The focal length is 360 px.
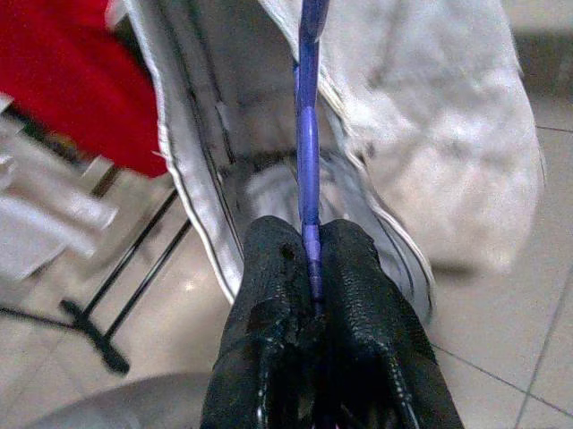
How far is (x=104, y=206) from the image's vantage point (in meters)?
0.896

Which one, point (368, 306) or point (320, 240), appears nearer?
point (368, 306)

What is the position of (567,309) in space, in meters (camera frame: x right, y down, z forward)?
(0.477, 0.169, 0.613)

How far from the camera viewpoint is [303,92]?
8.7 cm

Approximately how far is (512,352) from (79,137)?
991 mm

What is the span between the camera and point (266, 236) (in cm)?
8.1

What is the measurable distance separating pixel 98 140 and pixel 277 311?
0.950m

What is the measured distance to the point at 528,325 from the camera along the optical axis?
0.621 meters

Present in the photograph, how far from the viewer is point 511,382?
1.933 ft

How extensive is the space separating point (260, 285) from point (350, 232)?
0.092 ft

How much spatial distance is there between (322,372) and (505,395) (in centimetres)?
68.3

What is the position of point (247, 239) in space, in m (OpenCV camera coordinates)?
(-0.009, 0.007, 0.085)

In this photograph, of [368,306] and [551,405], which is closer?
[368,306]

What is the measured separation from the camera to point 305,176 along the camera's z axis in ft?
0.302

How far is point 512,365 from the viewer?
60.0cm

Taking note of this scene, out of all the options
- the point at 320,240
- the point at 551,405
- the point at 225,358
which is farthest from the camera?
the point at 551,405

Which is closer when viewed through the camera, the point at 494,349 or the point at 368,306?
the point at 368,306

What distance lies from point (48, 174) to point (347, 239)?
913 mm

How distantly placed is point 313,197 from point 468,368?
0.670 metres

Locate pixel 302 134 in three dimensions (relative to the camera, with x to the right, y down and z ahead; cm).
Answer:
(0.4, -1.9, 9.1)

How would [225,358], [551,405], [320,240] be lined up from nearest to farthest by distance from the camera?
[225,358] → [320,240] → [551,405]

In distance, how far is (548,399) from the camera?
1.842 feet

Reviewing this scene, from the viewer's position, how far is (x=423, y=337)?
0.063 metres
